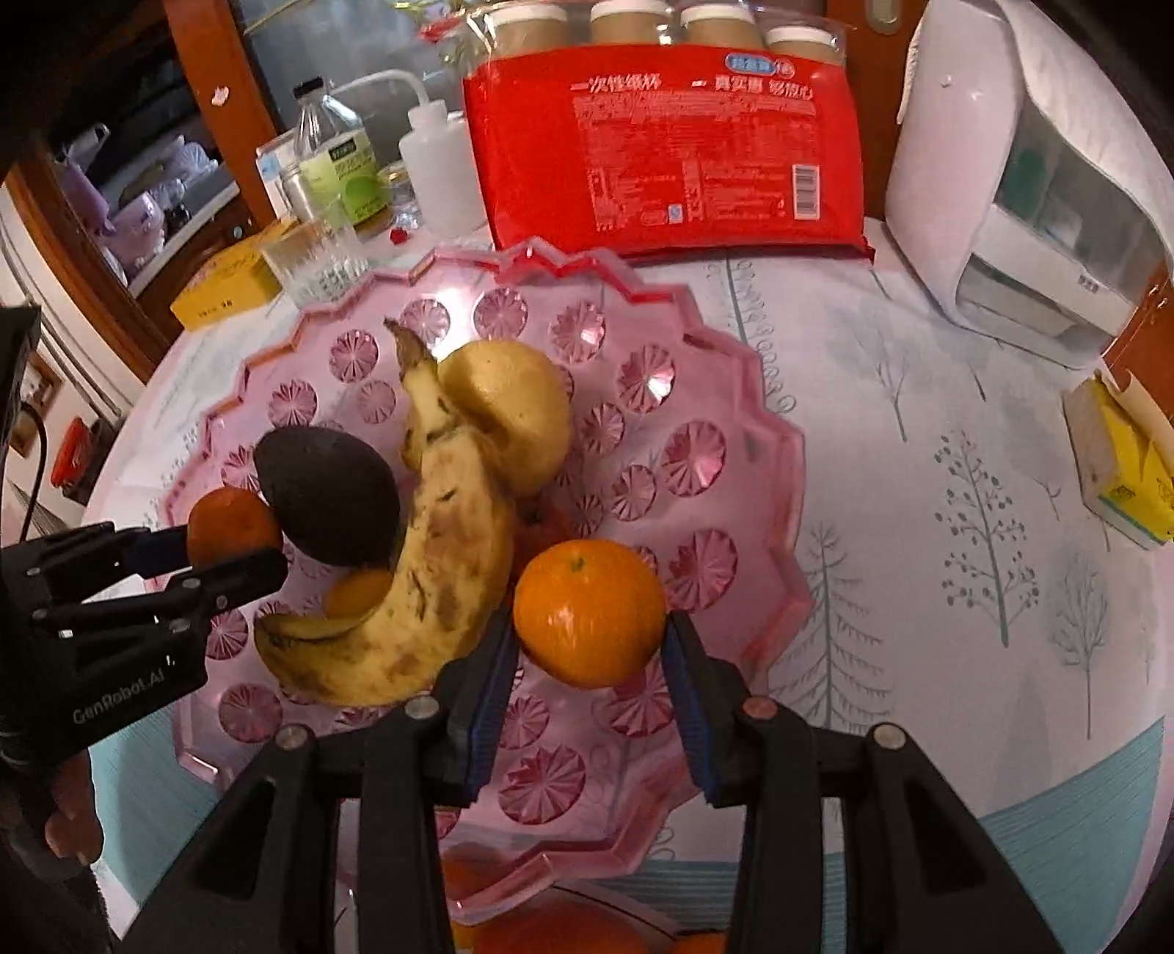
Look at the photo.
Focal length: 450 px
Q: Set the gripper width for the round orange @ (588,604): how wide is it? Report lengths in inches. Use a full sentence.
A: The breadth of the round orange @ (588,604) is about 1.4 in.
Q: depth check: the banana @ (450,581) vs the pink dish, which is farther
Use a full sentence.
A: Given the banana @ (450,581) and the pink dish, the farther one from the lens is the pink dish.
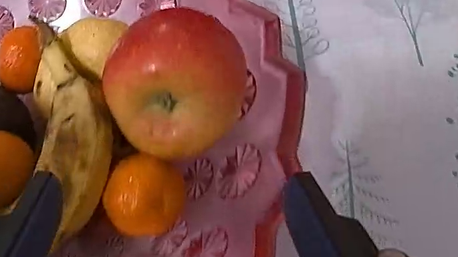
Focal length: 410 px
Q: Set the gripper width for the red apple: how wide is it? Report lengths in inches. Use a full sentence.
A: The breadth of the red apple is about 2.5 in.
